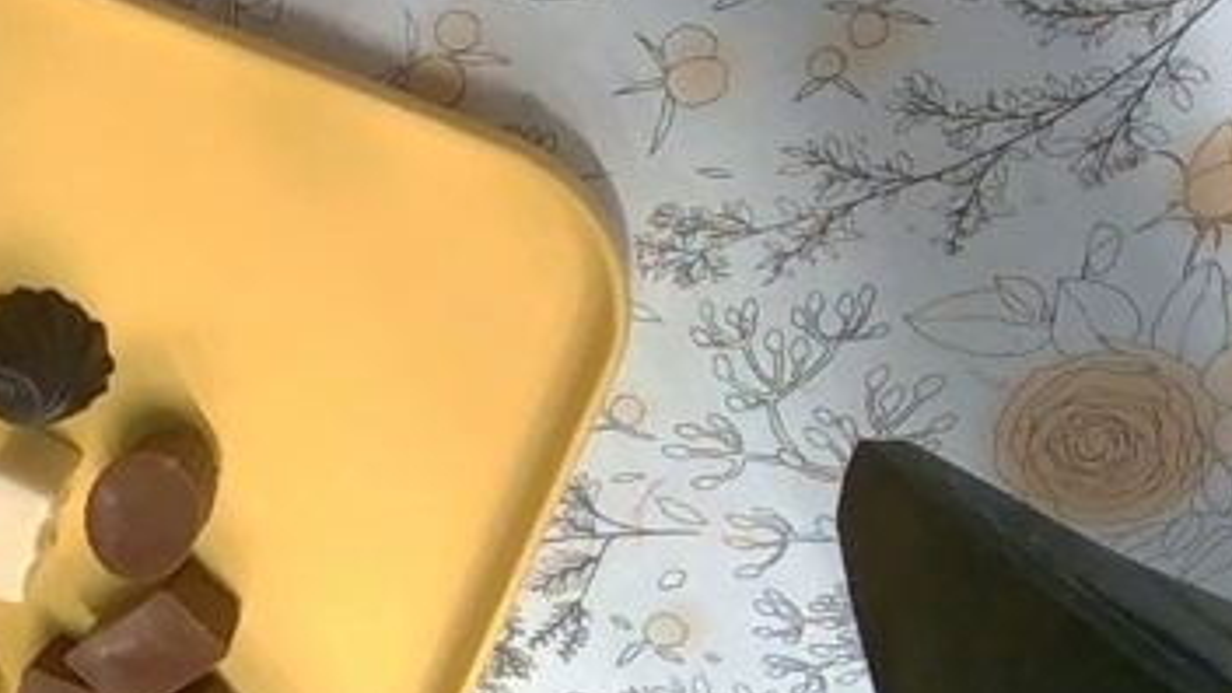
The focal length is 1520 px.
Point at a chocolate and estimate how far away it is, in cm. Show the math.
Position in the image: (43, 344)
Opposite edges: (42, 292), (42, 425)
Apparent size = 425 − 292 = 133 px
Actual size ≈ 2.7 cm
Distance = focal length × actual size ÷ apparent size = 1520 × 2.7 ÷ 133 = 30.9 cm
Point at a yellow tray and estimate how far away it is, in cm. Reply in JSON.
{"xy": [341, 267], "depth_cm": 29.9}
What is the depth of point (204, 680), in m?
0.349
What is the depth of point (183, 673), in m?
0.334
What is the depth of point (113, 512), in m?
0.314
